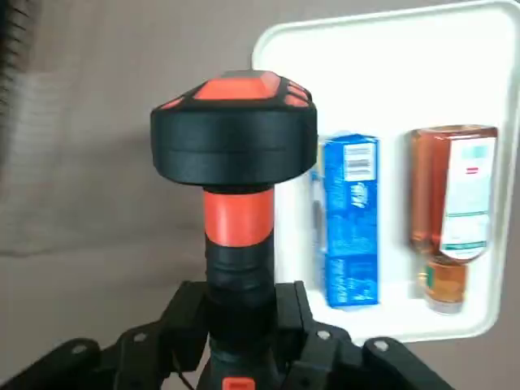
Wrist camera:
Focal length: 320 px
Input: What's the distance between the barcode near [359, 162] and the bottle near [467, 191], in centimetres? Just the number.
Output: 10.5
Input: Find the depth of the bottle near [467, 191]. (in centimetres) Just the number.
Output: 29.0
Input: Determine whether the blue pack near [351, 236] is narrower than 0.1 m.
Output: Yes.
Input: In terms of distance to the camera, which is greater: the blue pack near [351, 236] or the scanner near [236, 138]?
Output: blue pack
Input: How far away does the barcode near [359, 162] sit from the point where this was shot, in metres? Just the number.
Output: 0.288
